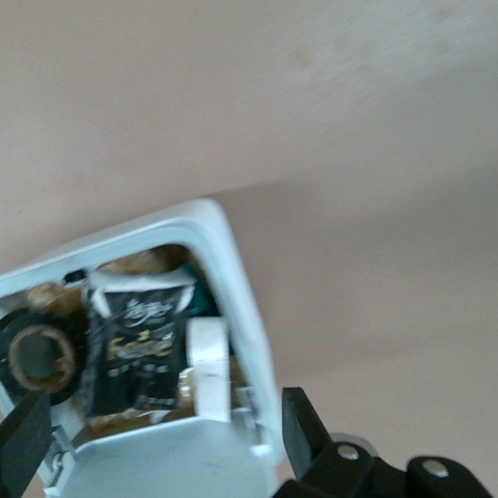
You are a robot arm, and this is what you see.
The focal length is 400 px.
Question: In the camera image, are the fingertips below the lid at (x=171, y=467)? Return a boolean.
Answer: False

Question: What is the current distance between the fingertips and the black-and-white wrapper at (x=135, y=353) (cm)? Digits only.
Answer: 8

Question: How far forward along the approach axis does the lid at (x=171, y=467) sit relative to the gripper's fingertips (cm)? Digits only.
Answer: 7

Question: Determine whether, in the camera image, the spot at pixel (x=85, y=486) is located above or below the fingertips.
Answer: Below

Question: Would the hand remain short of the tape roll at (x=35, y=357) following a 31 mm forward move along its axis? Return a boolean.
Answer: True

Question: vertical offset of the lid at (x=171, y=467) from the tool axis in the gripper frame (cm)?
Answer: 8 down

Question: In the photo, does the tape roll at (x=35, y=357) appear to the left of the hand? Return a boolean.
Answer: True

